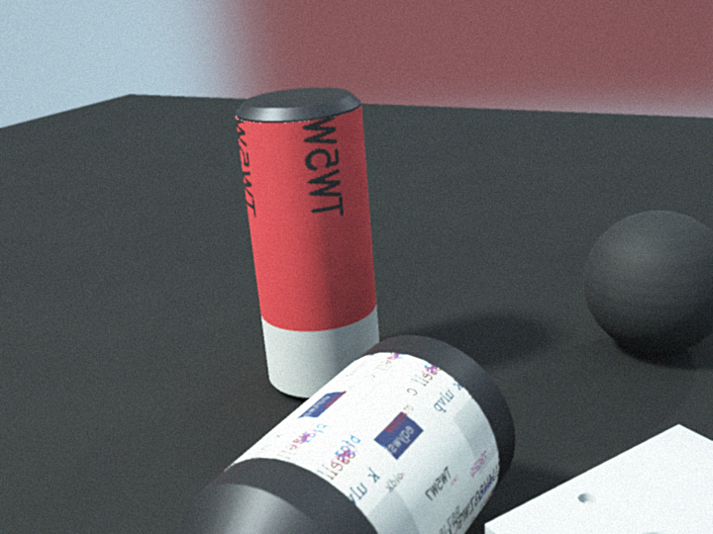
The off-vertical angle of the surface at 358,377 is 77 degrees.
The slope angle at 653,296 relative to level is 77 degrees.
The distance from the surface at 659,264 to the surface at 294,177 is 6 inches.
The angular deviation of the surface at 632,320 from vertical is 13 degrees.
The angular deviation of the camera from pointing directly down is 69 degrees.
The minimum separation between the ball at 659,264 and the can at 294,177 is 4 inches.
